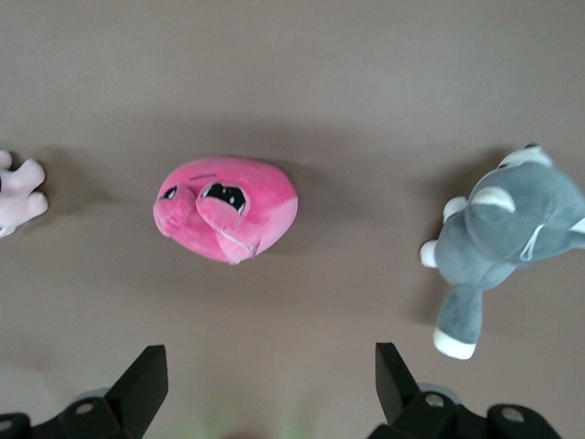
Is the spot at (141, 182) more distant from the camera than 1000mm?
No.
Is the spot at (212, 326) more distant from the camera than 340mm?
Yes.
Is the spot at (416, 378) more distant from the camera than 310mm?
Yes.
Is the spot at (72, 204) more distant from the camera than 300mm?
Yes.
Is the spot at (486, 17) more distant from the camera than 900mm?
No.
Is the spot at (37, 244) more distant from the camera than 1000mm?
No.
